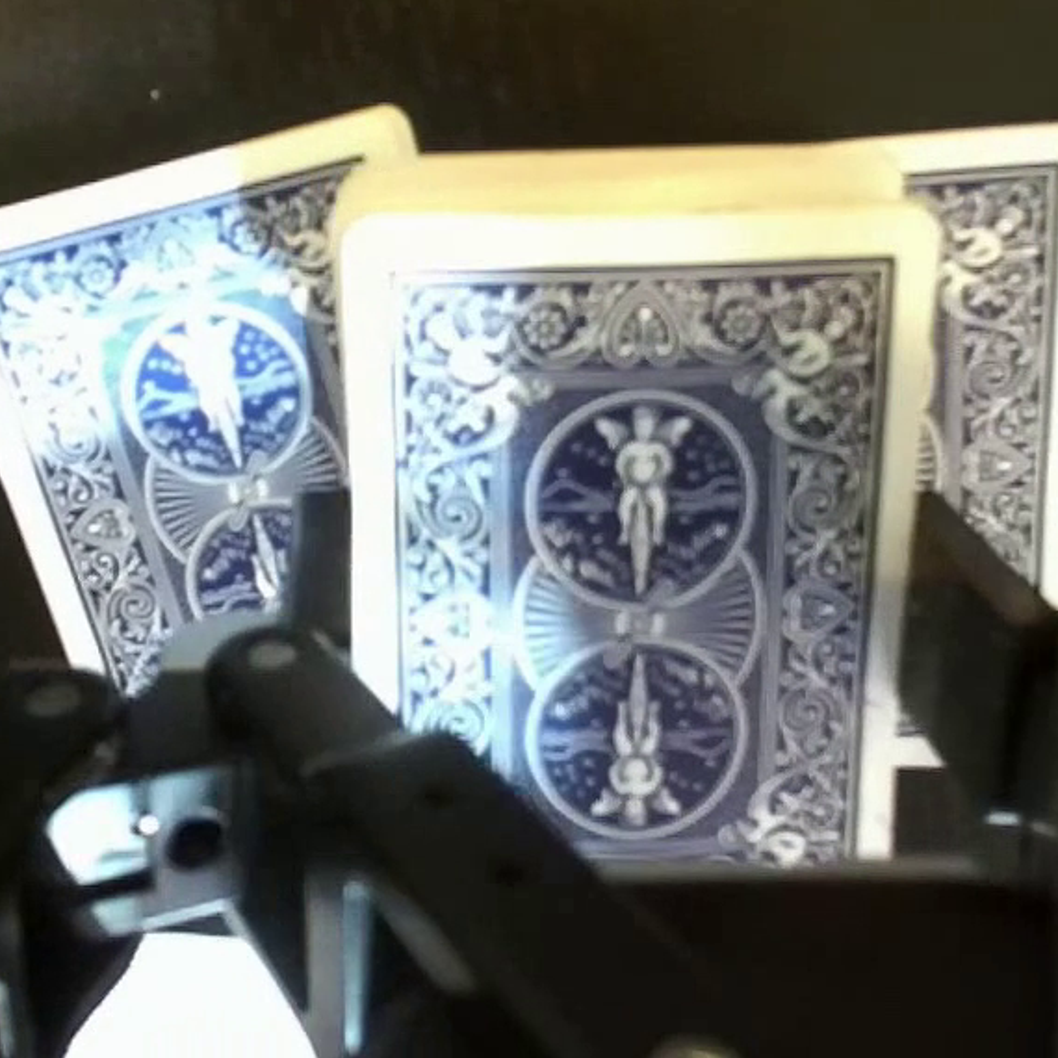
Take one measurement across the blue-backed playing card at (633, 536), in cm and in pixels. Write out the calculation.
Actual size ≈ 6.1 cm
Edge pixels: (355, 541), (907, 533)
Size in the image = √((907 − 355)² + (541 − 533)²) = 552 px
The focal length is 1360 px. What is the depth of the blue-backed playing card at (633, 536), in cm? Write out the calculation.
Depth = focal length × actual size ÷ size in the image = 1360 × 6.1 ÷ 552 = 15.0 cm
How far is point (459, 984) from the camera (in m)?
0.08
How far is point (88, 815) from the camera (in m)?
0.11
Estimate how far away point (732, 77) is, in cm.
16.8
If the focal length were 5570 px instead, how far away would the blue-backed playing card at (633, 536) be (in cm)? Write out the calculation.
Depth = focal length × actual size ÷ size in the image = 5570 × 6.1 ÷ 552 = 61.6 cm
